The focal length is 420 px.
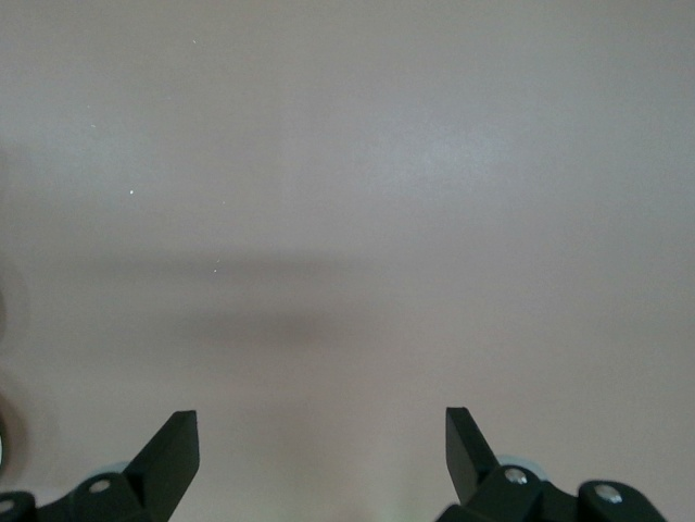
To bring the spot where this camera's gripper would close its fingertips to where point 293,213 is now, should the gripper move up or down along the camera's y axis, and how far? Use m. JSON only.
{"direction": "up", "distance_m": 0.128}

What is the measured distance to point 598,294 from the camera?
0.587 m

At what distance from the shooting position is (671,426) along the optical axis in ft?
2.015

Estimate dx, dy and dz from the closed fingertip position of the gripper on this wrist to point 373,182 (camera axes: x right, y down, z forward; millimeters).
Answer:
(42, -169, 410)

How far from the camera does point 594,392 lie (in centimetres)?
61.0

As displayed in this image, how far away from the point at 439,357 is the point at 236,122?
1.429ft

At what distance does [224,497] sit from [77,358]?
1.029 feet

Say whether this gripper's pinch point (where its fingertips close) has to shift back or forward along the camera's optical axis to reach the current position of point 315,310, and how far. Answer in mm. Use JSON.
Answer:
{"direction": "forward", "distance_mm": 443}

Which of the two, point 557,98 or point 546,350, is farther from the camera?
point 546,350

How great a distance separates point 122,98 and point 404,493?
709 mm

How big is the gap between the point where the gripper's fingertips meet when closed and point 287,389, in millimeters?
489

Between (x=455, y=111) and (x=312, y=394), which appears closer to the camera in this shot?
(x=455, y=111)

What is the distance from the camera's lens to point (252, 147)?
0.573 m

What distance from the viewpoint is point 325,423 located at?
2.082 ft

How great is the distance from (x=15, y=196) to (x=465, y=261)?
646 mm

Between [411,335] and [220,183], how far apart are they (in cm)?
34.4

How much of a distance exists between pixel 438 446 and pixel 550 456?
0.169 metres

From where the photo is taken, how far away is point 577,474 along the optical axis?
24.90 inches

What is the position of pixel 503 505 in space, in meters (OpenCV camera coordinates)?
(0.035, 0.055, 0.095)

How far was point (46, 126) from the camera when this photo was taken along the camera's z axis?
0.579 meters

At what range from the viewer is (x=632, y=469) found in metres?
0.627

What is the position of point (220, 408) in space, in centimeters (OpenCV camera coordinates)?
(-19.7, 22.1, 63.6)

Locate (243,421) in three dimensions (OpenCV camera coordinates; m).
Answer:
(-0.163, 0.242, 0.639)

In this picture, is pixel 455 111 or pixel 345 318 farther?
pixel 345 318

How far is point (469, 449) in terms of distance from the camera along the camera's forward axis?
0.396 feet
